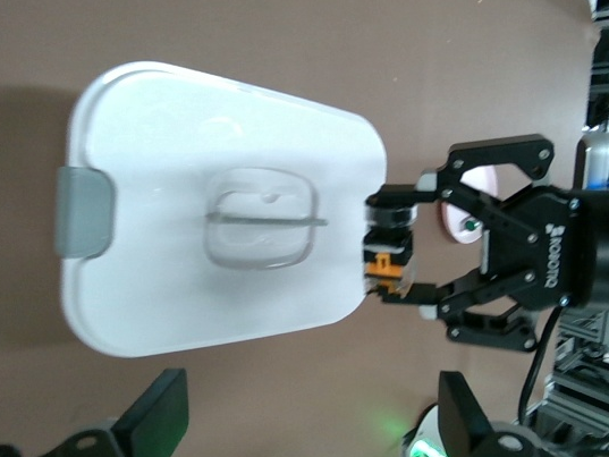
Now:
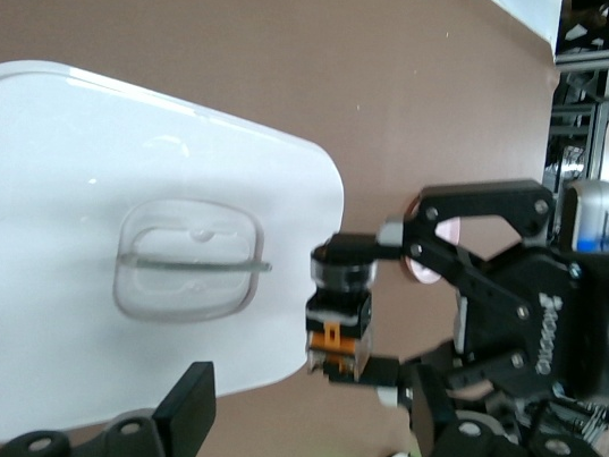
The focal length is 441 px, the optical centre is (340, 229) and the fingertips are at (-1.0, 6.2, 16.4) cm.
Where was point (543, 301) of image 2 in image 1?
[549, 229]
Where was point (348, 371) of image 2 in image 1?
[396, 292]
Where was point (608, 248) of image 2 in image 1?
out of view
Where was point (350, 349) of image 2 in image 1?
[398, 274]
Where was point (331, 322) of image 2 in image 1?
[382, 253]
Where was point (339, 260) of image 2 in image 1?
[387, 204]
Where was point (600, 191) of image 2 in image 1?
[605, 142]
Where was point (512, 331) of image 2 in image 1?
[525, 255]
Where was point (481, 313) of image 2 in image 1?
[500, 241]
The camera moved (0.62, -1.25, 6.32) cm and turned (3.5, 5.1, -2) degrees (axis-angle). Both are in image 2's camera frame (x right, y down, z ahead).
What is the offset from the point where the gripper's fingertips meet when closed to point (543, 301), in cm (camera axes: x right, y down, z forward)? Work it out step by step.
Match in image 1: (549, 229)
Lens distortion: small
With the camera's turn undone = (549, 229) rotated by (-3.5, -5.1, 2) degrees = (503, 262)
Disparity in x = 503 - 543 = -40 px
Pixels from centre = 503 - 340 = 163 px
Depth = (focal length * move right - pixels from centre * move ahead) / disparity = (441 * 0.62 - 163 * 6.32) / (-40) = (273.42 - 1030.16) / (-40) = -756.74 / (-40) = 18.9 cm
Right of the camera = (x - centre x) * depth / focal length = (543 - 340) * 18.9 / 441 = 8.7 cm
Down from the camera = (y - centre y) * depth / focal length = (301 - 229) * 18.9 / 441 = 3.1 cm
Offset = (right, down, depth) - fingertips = (8.7, 3.1, 18.9) - (-1.0, 6.2, 16.4) = (9.7, -3.1, 2.5) cm
Would the fingertips close on that exact spot? no
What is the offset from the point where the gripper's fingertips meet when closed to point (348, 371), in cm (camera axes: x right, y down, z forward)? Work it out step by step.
Match in image 1: (396, 292)
Lens distortion: small
With the camera's turn undone = (396, 292) rotated by (-3.5, -5.1, 2) degrees = (354, 320)
Disparity in y = 320 - 371 = -51 px
Pixels from centre = 320 - 229 = 91 px
Depth = (focal length * move down - pixels from centre * move ahead) / disparity = (441 * (-1.25) - 91 * 6.32) / (-51) = (-551.25 - 575.12) / (-51) = -1126.37 / (-51) = 22.1 cm
Right of the camera = (x - centre x) * depth / focal length = (348 - 340) * 22.1 / 441 = 0.4 cm
Down from the camera = (y - centre y) * depth / focal length = (371 - 229) * 22.1 / 441 = 7.1 cm
Offset = (right, down, depth) - fingertips = (0.4, 7.1, 22.1) - (-1.0, 6.2, 16.4) = (1.4, 0.9, 5.7) cm
Would the fingertips close on that exact spot? no
